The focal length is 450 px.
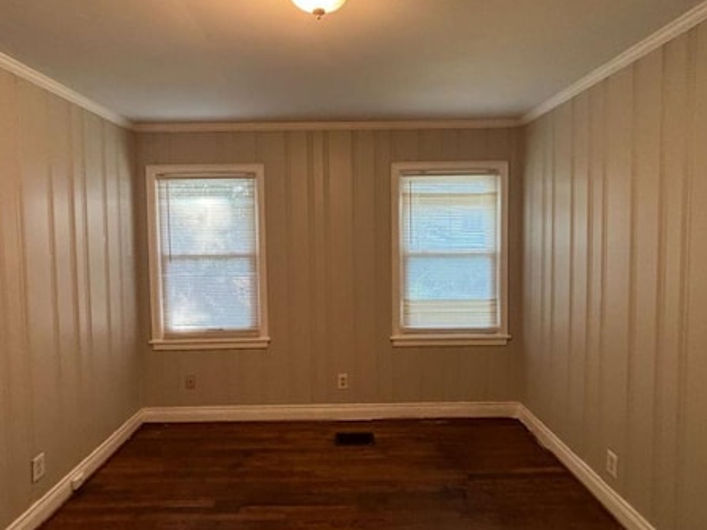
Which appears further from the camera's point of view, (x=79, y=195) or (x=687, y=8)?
(x=79, y=195)

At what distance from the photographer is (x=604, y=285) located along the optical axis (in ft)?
8.50

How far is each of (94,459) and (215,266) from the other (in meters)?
1.59

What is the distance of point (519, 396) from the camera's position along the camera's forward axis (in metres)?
3.85

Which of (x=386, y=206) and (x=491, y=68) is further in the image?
(x=386, y=206)

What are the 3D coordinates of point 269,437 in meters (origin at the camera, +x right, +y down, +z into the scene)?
(-0.66, 1.34, 3.52)

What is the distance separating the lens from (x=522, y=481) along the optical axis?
2.89 meters

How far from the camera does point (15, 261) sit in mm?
2250

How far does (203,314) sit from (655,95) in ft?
11.0

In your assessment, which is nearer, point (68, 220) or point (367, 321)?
point (68, 220)

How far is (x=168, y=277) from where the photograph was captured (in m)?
3.72

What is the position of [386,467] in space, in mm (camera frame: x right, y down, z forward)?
(216, 1347, 3048)

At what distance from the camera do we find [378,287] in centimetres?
378

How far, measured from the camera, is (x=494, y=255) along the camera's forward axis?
3.78 metres

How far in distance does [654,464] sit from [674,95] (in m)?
1.72

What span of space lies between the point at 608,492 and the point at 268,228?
2.87 m

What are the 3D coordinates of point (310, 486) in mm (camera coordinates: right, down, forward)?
(-269, 1369, 2820)

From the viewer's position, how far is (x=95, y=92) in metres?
2.77

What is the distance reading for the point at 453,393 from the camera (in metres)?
3.85

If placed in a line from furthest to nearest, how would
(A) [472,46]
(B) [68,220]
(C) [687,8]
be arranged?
(B) [68,220] > (A) [472,46] > (C) [687,8]

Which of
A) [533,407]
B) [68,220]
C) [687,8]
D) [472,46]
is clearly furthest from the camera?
[533,407]

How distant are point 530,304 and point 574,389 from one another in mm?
847

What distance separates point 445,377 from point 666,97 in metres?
2.54
